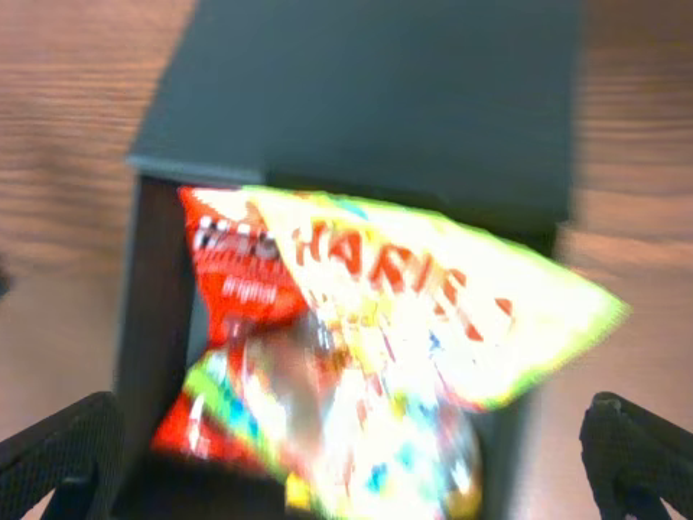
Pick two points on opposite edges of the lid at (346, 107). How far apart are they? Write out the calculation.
Actual size ≈ 19.4 cm
Edges: (154, 99), (571, 117)
Size in pixels = √((571 − 154)² + (117 − 99)²) = 417 px
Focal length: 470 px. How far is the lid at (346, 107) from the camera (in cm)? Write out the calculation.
Depth = focal length × actual size ÷ size in pixels = 470 × 19.4 ÷ 417 = 21.9 cm
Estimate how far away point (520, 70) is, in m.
0.222
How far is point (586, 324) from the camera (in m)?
0.157
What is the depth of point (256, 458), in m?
0.256
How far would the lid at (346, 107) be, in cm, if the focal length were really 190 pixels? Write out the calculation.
Depth = focal length × actual size ÷ size in pixels = 190 × 19.4 ÷ 417 = 8.8 cm
